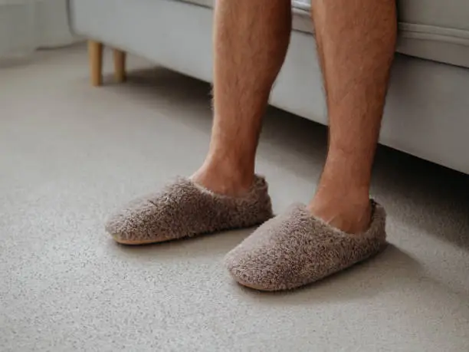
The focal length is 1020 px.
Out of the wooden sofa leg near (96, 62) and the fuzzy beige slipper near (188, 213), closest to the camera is the fuzzy beige slipper.
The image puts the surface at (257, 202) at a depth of one hundred sixty-nine centimetres.
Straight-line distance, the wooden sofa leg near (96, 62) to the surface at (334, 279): one hundred thirty-two centimetres.
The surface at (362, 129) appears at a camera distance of one hundred fifty-four centimetres.
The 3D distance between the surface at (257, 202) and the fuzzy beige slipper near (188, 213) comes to twelve centimetres.
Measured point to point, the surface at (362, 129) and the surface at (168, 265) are thirty-six centimetres apart.
